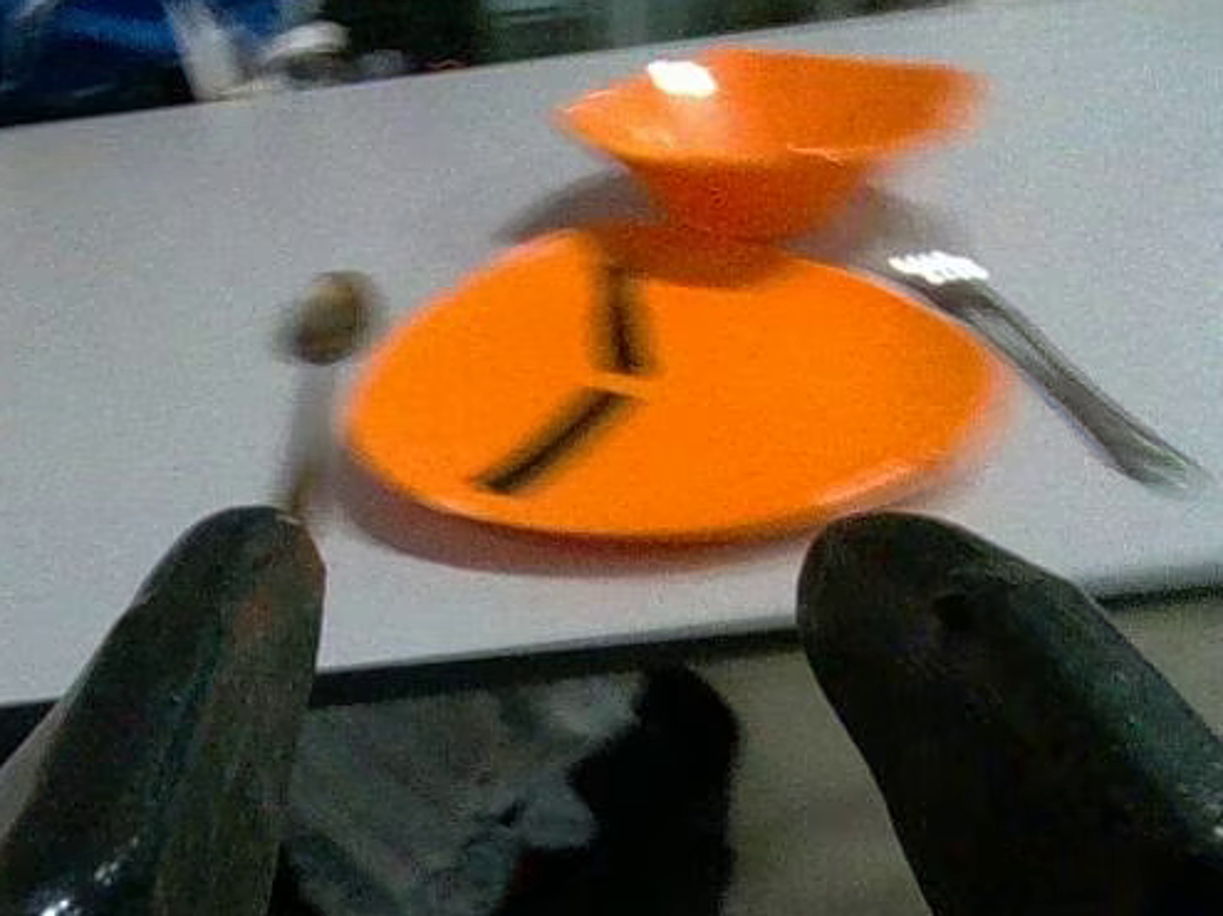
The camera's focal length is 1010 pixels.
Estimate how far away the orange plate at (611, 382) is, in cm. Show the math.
Physical size: about 22.5 cm
Endpoints: (360, 382), (1003, 382)
Size in pixels = 1003 - 360 = 643 px
Distance from the camera = focal length * physical size / size in pixels = 1010 * 22.5 / 643 = 35.3 cm
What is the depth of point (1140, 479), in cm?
31.1
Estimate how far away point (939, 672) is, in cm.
7.8
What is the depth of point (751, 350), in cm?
39.1
